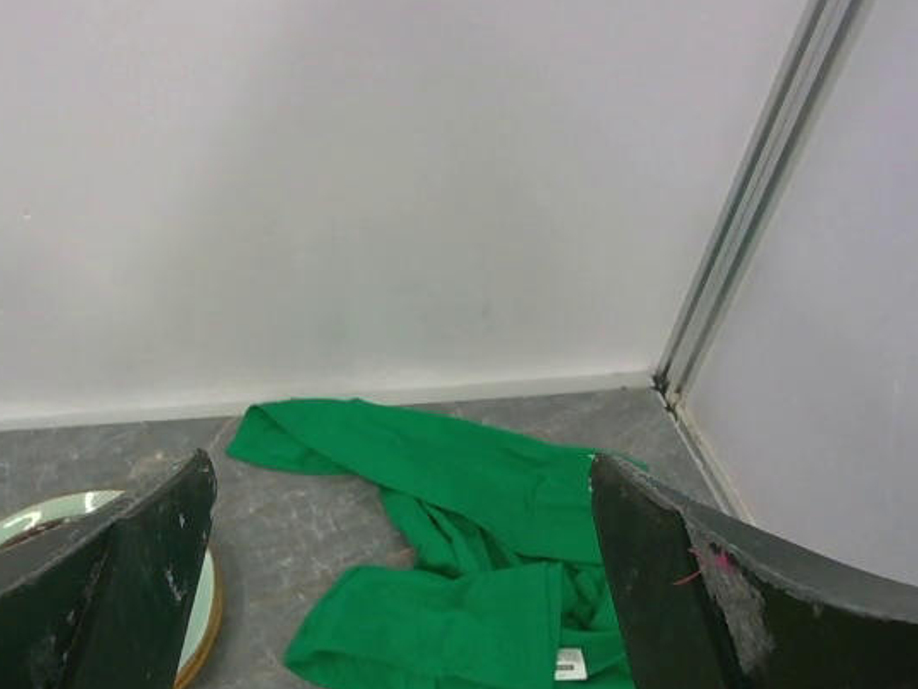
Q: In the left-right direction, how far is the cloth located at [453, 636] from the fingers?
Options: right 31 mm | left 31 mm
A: right 31 mm
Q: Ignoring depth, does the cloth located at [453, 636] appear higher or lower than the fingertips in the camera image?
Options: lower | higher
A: lower
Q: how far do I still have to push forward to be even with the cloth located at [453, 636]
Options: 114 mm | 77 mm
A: 77 mm
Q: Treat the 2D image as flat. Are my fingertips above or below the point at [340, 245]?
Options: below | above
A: below
